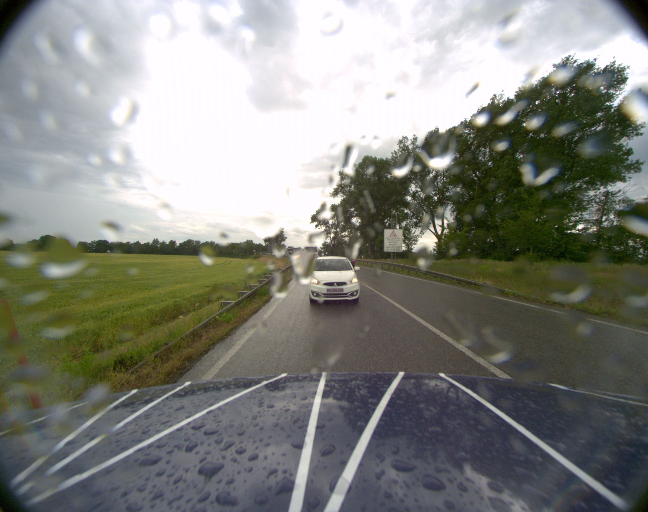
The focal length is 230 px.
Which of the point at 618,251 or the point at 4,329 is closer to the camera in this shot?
the point at 4,329

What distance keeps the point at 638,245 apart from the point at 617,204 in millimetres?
7885

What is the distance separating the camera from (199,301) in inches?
451

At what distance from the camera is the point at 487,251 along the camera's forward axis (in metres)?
40.5

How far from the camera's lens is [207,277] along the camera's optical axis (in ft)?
81.8

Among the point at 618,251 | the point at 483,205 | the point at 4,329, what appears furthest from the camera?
the point at 483,205

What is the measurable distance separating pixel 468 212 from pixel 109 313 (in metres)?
51.3

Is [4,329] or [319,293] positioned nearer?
[319,293]

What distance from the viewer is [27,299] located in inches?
453

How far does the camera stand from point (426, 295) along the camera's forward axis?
8.86m

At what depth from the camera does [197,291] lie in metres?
14.3

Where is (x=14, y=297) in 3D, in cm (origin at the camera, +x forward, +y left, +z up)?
(1236, 1686, -209)

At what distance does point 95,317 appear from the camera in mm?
8158

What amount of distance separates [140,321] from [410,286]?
11.1m

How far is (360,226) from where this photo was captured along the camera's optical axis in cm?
6146

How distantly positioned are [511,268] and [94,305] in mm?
28218

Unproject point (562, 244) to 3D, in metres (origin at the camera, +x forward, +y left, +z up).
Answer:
(28.78, -29.98, 1.77)

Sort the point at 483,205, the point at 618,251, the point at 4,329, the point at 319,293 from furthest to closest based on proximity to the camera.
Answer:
the point at 483,205
the point at 618,251
the point at 4,329
the point at 319,293

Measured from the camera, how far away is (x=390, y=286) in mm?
11395

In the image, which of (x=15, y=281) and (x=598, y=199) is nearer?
(x=15, y=281)

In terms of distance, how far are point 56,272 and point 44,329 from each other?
102 feet

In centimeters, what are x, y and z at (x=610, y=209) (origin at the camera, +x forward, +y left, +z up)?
(2924, -3665, 631)

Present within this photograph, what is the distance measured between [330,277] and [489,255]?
43.5 meters
